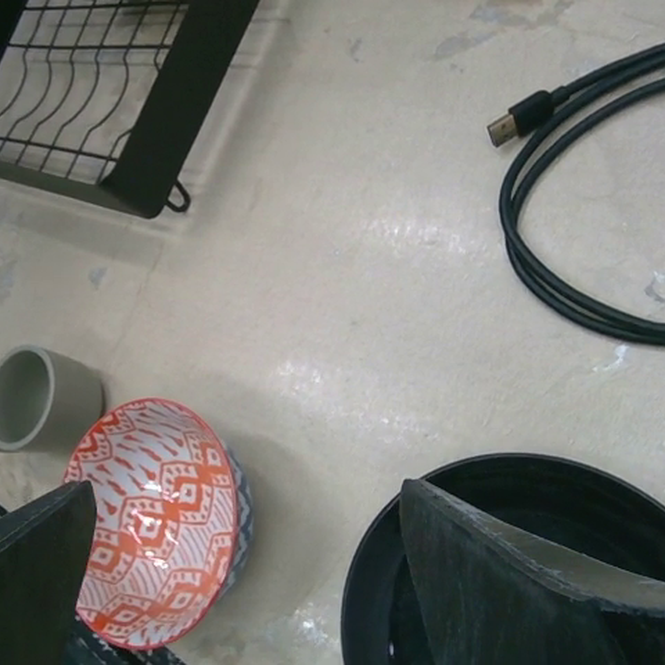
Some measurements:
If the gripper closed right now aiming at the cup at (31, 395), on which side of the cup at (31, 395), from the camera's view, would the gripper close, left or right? right
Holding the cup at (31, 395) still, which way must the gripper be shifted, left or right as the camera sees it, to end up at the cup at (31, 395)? left
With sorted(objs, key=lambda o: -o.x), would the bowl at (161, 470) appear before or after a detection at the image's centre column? after
